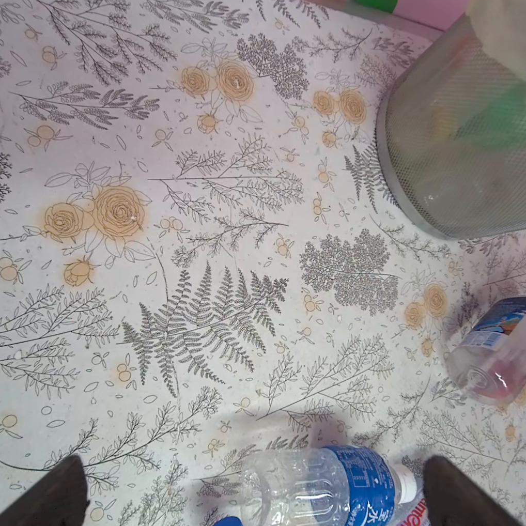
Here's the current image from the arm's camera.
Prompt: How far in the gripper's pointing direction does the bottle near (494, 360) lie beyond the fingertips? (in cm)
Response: 23.0 cm

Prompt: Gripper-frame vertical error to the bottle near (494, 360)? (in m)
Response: Down by 0.159 m

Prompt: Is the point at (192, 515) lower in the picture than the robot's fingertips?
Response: Yes

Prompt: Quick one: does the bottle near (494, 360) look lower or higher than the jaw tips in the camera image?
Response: Higher

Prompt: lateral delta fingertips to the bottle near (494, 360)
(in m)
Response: Right by 0.252 m

